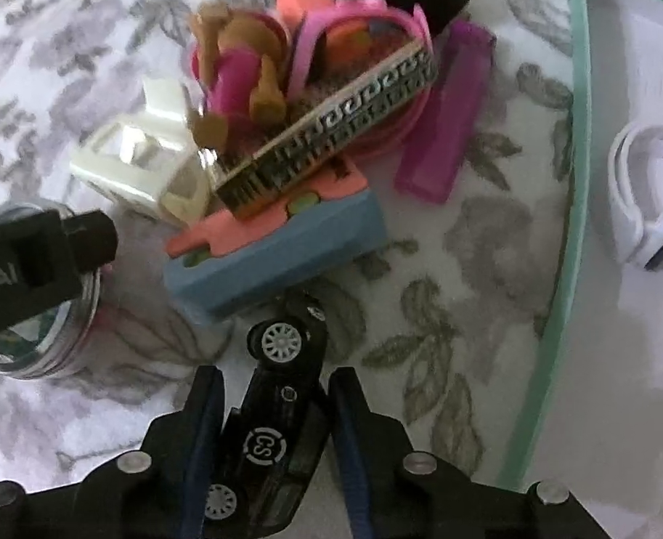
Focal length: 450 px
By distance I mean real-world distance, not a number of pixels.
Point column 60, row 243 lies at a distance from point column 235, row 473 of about 70 millimeters.
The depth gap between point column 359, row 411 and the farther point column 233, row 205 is 31 millimeters.
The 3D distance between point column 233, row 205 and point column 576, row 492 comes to 147 millimeters.
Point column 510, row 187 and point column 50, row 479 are 219 millimeters apart.
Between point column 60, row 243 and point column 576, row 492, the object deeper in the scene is point column 576, row 492.
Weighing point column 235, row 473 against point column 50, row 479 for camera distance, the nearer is point column 235, row 473.
